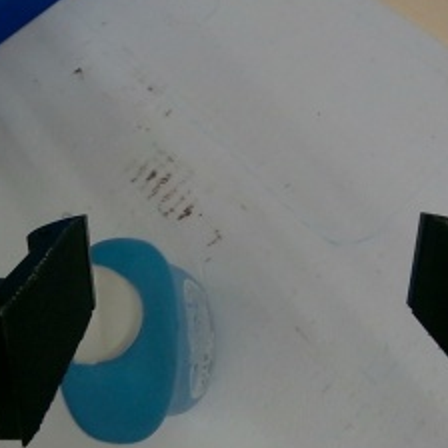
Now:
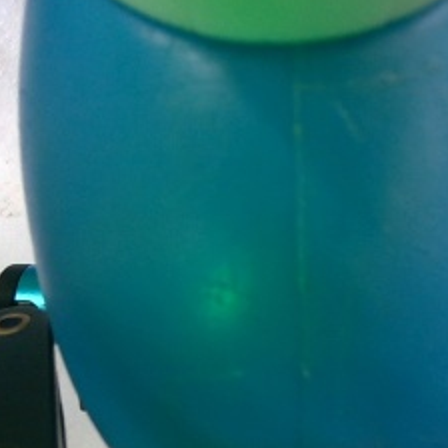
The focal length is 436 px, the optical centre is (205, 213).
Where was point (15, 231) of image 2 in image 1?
hidden
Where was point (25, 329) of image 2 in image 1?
on the gripper
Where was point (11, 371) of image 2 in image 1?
on the gripper
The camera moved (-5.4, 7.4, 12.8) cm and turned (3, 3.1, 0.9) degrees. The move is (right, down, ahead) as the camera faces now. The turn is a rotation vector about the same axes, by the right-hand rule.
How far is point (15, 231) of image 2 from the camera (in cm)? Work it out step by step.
Match in image 1: hidden, so can't triangulate
Depth: about 21.4 cm
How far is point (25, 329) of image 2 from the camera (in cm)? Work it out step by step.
Match in image 1: it moves with the camera, so can't triangulate
Depth: about 7.4 cm
